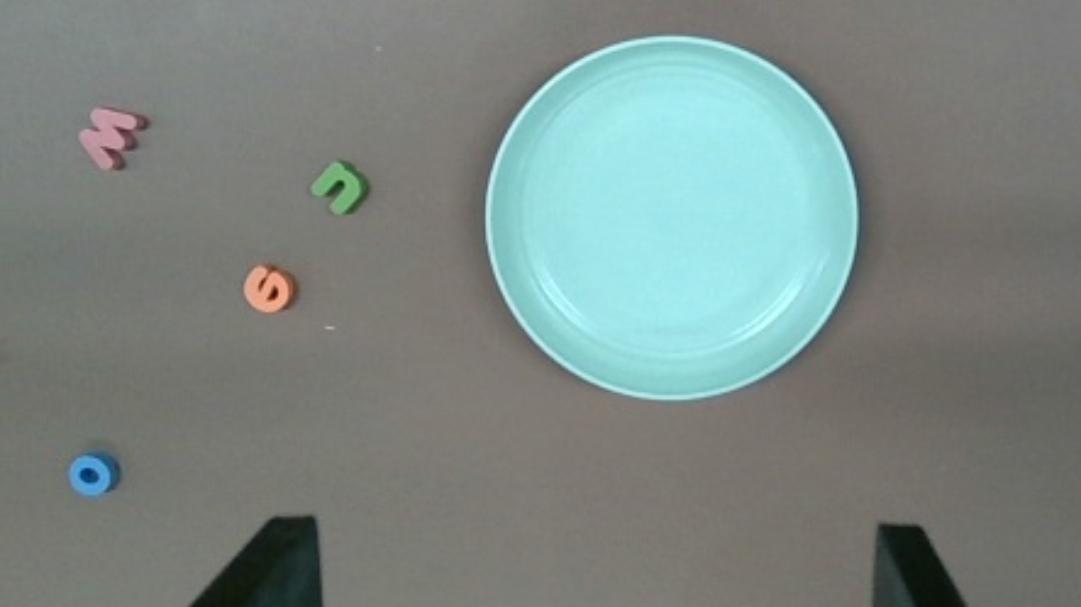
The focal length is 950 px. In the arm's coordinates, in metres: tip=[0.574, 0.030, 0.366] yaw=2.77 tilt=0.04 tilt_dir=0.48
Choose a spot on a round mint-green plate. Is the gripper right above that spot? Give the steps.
Round mint-green plate: pixel (669, 186)
Going straight down, the gripper lands at: (659, 212)
Offset right in the picture ≈ 0.006 m
Offset up in the picture ≈ 0.015 m
Picture right, in the arm's axes = (cos(yaw), sin(yaw)) = (cos(2.77), sin(2.77)) = (-0.932, 0.363)
Picture up, in the arm's axes = (-sin(yaw), cos(yaw)) = (-0.363, -0.932)
Move = offset right * picture right + offset up * picture up = 0.006 * (-0.932, 0.363) + 0.015 * (-0.363, -0.932) = (-0.011, -0.012) m
Goal = tip + move = (0.574, 0.030) + (-0.011, -0.012) = (0.563, 0.018) m
Length of the move = sqrt((-0.011)^2 + (-0.012)^2) = 0.016 m
Lined up (within 0.02 m)? 0.016 < 0.02, so yes
